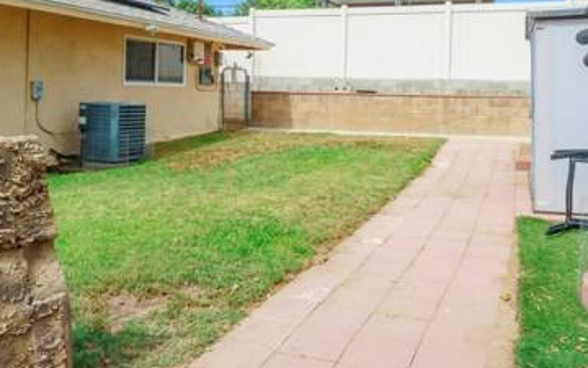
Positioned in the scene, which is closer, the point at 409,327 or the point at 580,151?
the point at 409,327

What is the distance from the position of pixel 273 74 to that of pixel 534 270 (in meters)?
13.6

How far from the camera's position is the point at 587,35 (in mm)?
2683

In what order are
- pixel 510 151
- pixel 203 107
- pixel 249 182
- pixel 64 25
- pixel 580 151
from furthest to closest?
pixel 203 107
pixel 510 151
pixel 64 25
pixel 249 182
pixel 580 151

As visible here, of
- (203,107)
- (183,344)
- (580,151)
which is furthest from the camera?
(203,107)

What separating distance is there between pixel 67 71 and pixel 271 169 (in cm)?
411

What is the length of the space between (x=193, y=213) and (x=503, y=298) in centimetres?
317

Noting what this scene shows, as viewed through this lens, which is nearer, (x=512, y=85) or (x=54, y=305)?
(x=54, y=305)

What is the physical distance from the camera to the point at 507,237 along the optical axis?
5.25 metres

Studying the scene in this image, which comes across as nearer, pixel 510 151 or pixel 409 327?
pixel 409 327

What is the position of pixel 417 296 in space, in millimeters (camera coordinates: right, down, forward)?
(885, 764, 3815)

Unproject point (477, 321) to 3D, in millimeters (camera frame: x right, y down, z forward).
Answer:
(1176, 840, 3426)

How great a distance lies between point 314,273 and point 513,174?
227 inches

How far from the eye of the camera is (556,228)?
5334 mm

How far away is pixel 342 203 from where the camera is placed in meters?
6.27

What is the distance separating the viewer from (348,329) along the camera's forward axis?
10.9ft

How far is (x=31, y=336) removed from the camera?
7.45 ft

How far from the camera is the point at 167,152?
10.6 metres

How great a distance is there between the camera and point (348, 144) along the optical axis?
11513 mm

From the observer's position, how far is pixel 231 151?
10679mm

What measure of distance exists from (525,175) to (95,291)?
7140 mm

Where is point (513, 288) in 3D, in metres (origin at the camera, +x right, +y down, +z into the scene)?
(1.64, 0.75, 3.97)

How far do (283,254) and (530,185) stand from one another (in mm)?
4368
